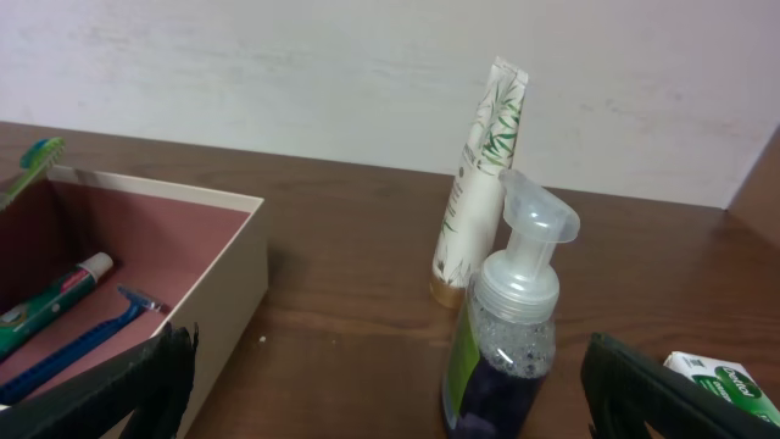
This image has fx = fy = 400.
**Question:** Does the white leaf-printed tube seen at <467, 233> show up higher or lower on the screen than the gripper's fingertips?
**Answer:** Higher

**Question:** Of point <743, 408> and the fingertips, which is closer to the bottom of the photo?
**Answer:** Point <743, 408>

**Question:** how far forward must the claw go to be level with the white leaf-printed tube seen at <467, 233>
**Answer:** 8.4 inches

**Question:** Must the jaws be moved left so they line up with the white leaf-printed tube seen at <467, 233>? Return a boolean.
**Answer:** False

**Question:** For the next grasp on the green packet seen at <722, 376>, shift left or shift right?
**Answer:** Right

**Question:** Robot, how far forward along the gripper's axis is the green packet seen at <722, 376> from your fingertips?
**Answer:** 5.5 inches

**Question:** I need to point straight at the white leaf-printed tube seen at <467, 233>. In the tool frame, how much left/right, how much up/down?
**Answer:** 2.5 inches to the right; 2.9 inches down

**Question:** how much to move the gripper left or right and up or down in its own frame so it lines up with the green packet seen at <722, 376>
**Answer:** 9.5 inches to the right; 5.9 inches down

